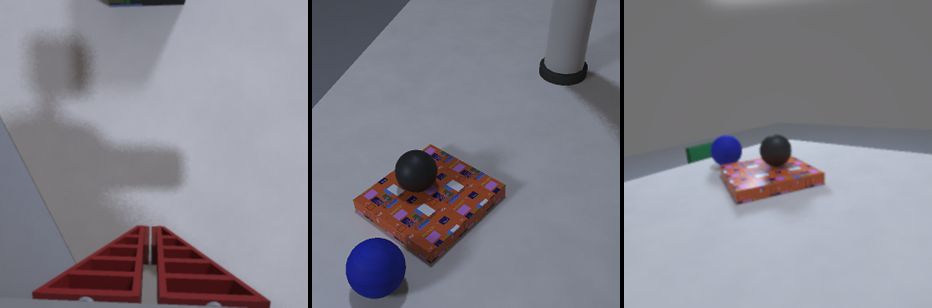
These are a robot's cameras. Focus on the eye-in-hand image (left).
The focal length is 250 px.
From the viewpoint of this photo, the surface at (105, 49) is 197 mm away.
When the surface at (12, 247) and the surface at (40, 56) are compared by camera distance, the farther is the surface at (12, 247).
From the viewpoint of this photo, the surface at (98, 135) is 209 mm away.
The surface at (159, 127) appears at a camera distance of 209 mm.
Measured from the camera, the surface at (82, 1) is 191 mm away.
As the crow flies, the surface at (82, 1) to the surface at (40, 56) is 53 mm.
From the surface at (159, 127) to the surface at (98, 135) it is 51 mm.
